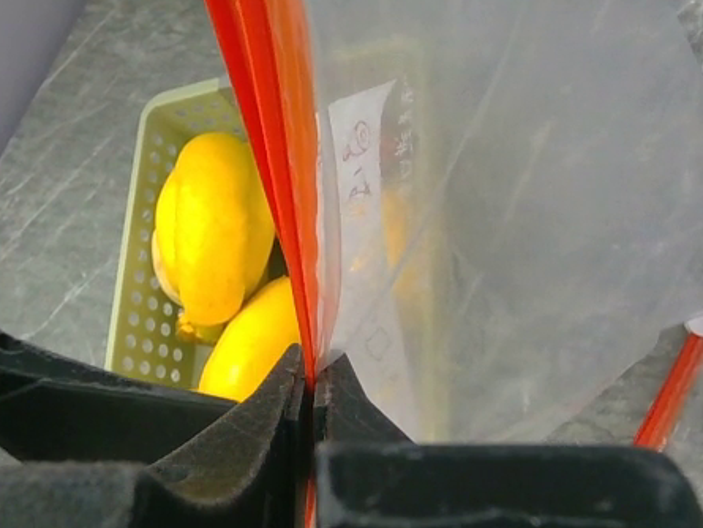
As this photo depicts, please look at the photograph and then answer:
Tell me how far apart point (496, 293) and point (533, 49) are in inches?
6.65

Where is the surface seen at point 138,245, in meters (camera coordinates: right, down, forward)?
(-0.143, -0.012, 0.414)

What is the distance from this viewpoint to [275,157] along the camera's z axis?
0.343 feet

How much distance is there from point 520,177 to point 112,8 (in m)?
0.461

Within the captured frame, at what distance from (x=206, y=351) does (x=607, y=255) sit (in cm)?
27.8

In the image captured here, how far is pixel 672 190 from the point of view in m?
0.372

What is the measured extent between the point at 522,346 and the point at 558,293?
4.0 centimetres

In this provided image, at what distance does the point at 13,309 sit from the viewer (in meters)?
0.550

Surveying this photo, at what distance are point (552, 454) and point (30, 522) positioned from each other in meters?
0.028

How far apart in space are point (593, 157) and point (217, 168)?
23.4 centimetres

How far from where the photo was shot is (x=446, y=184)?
0.386 m

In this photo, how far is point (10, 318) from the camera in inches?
21.55

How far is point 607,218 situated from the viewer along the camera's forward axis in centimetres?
38.1

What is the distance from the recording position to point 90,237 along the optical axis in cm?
54.0

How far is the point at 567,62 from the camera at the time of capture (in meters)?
0.419

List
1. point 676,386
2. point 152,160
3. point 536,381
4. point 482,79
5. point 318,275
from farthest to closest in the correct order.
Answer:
point 152,160
point 482,79
point 536,381
point 676,386
point 318,275

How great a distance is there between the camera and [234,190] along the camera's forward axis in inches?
14.37

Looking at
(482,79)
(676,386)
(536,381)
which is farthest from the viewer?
(482,79)

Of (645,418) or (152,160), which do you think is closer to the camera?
(645,418)

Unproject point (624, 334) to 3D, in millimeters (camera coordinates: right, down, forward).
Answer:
(157, 40, 357)

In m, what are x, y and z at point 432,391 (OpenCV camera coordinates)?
(0.046, 0.073, 0.357)

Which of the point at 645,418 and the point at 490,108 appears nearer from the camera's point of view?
the point at 645,418
